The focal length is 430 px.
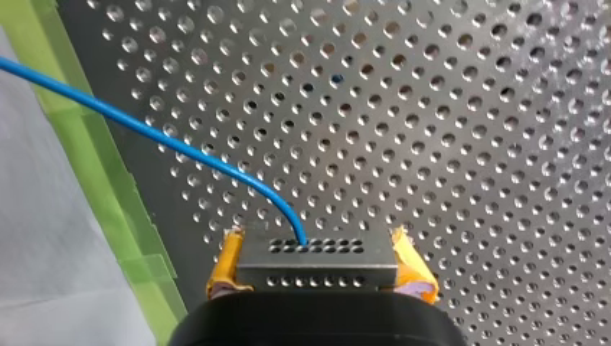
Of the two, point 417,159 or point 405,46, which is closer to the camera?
point 405,46

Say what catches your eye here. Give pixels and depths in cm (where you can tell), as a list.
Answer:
- perforated table (469, 108): 28.3 cm
- green tape (94, 179): 32.4 cm
- blue cable (141, 126)
- connector (317, 277): 10.8 cm

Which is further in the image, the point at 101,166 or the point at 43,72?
the point at 101,166

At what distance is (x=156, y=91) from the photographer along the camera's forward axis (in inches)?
11.46

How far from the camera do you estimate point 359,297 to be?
8.4cm

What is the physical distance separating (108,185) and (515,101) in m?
0.29

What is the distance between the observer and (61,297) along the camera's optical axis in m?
0.39

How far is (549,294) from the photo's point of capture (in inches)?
13.61

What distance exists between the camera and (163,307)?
375 mm

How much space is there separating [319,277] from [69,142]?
0.27 metres

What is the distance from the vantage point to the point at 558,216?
12.41 inches

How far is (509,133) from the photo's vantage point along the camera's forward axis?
28.8 centimetres

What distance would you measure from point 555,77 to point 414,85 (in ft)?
0.28

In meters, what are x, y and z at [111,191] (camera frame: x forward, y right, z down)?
(0.327, -0.147, 0.004)

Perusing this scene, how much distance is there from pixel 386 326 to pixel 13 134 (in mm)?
336

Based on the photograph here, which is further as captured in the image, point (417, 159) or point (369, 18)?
point (417, 159)

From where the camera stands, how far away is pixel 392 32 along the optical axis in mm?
266

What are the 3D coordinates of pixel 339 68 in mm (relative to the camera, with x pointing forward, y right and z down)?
(277, 20, -74)
